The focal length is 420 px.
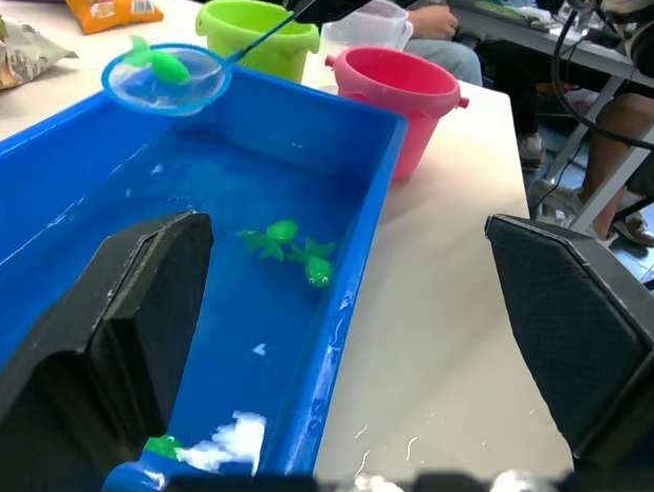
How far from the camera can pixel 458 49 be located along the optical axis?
956 mm

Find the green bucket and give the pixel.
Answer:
[256, 25]

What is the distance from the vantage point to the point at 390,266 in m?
0.299

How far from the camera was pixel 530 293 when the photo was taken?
0.262ft

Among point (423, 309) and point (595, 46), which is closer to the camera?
point (423, 309)

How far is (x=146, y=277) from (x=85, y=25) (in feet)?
1.928

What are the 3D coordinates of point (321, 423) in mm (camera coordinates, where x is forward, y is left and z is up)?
(129, 2, -56)

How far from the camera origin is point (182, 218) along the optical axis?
82 millimetres

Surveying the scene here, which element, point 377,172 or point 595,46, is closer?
point 377,172

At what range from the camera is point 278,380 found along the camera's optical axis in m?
0.199

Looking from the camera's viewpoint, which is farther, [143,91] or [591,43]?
[591,43]

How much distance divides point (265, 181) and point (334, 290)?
171 millimetres

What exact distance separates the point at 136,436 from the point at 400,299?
0.223 meters

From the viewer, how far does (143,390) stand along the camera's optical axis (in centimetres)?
6.3

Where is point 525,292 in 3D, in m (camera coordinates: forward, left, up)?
(0.082, -0.040, -0.009)

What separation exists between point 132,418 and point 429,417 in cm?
18.3

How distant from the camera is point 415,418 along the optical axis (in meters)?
0.212

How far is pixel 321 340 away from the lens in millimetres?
155
